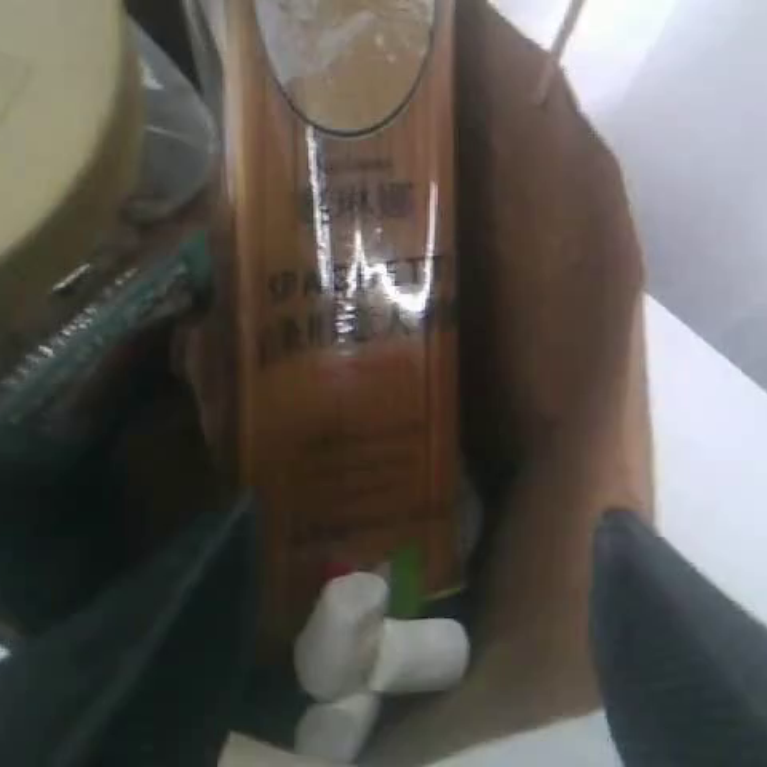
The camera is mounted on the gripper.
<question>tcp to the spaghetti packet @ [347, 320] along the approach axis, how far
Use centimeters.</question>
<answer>11.5</answer>
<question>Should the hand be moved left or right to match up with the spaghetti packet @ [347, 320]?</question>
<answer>left</answer>
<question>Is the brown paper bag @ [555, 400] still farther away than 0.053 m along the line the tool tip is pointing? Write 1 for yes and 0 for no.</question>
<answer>1</answer>
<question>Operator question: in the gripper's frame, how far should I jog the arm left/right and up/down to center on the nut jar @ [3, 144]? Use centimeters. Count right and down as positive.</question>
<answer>-6.8, -5.8</answer>
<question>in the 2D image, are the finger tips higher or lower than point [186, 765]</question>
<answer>higher</answer>
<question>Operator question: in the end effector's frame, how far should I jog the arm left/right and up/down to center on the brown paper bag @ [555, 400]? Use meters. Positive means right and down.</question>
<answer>0.040, 0.027</answer>
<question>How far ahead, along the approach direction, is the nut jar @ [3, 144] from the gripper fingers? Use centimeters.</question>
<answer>3.0</answer>
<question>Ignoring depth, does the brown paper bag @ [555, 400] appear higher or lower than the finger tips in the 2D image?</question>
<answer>higher</answer>
